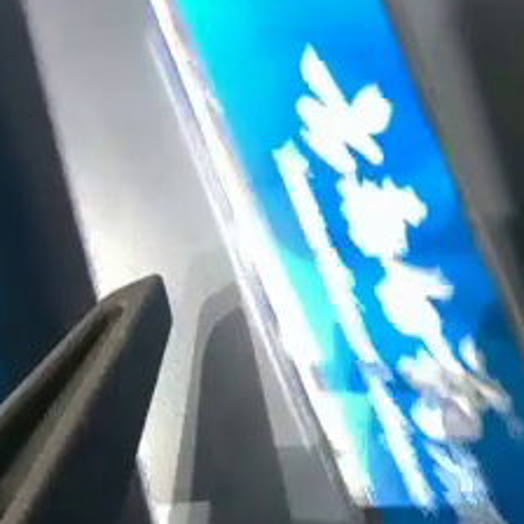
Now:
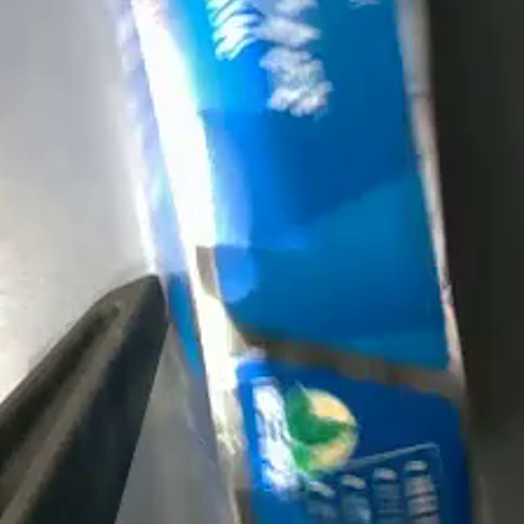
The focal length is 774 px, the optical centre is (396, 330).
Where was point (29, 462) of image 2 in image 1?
on the gripper
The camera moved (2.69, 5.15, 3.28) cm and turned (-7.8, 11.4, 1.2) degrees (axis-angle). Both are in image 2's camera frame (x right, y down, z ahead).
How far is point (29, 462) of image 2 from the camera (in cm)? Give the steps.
In image 1: it moves with the camera, so can't triangulate
Depth by eye ≈ 9.5 cm
